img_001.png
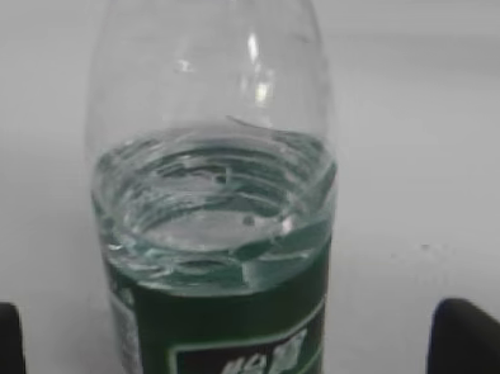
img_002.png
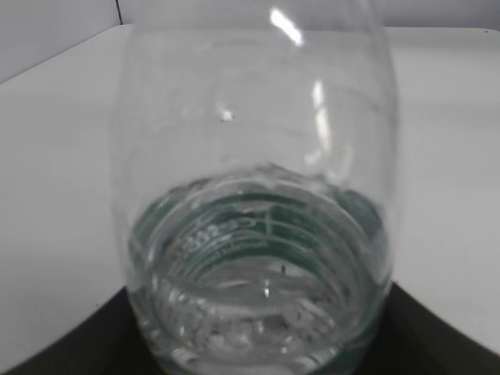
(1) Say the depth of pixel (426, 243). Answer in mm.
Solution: Estimated at 192 mm.
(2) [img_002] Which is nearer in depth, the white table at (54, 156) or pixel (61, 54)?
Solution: The white table at (54, 156) is closer to the camera.
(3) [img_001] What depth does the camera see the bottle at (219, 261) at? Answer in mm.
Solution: About 127 mm from the camera.
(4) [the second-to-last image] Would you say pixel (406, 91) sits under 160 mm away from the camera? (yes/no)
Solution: No.
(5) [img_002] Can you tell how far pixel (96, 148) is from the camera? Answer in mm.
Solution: The depth is 290 mm.
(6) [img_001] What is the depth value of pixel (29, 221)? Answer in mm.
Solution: 274 mm, roughly.
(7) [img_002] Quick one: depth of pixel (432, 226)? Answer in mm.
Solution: Maybe 202 mm.
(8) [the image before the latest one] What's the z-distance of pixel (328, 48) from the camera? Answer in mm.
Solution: It's roughly 444 mm from the lens.
